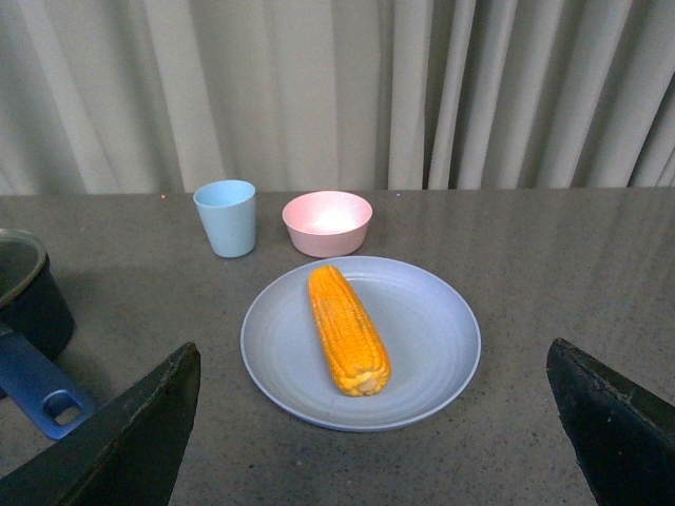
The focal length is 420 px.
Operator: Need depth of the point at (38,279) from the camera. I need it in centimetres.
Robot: 39.0 centimetres, roughly.
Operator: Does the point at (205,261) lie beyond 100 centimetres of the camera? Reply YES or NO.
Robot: NO
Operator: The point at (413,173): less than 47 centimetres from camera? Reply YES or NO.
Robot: NO
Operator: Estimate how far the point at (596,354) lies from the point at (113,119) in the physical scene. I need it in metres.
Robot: Around 0.728 metres.
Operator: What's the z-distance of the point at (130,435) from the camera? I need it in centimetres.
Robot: Roughly 7.0 centimetres.
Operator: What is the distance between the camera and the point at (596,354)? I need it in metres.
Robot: Estimated at 0.407 metres.
